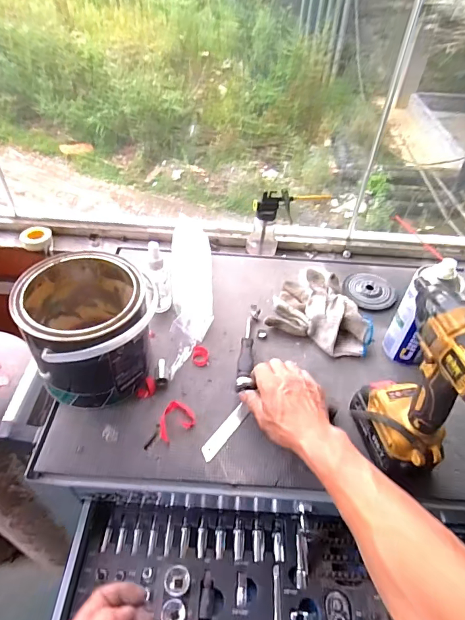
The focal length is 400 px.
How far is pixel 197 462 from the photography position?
515mm

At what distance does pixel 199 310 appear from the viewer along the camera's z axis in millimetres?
682

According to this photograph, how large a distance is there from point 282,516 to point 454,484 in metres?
0.232

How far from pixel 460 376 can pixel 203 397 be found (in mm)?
340

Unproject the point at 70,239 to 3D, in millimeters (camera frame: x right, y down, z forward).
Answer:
(-359, -156, 885)

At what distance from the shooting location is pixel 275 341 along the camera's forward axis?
65.9cm

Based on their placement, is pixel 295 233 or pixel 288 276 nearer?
pixel 288 276

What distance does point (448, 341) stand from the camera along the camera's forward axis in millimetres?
366

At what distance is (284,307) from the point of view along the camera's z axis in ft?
2.250

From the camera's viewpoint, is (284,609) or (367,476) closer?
(367,476)

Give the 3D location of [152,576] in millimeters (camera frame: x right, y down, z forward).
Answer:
(-102, 340, 507)

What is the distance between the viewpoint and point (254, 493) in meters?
0.499

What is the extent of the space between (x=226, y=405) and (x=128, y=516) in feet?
0.673

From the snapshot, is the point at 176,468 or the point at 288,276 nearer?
the point at 176,468

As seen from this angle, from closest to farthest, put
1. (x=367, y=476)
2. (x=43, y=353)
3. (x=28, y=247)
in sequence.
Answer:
1. (x=367, y=476)
2. (x=43, y=353)
3. (x=28, y=247)

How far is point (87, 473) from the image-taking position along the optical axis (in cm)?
50.8

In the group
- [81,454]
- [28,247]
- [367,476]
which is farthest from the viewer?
[28,247]

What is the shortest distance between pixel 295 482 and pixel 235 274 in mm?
391

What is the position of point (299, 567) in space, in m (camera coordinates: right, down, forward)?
(0.088, 0.338, 0.522)

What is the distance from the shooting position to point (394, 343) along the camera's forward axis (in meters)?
0.630

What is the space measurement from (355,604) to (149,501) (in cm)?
29.7

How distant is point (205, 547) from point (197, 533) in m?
0.021

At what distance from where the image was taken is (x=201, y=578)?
0.510m
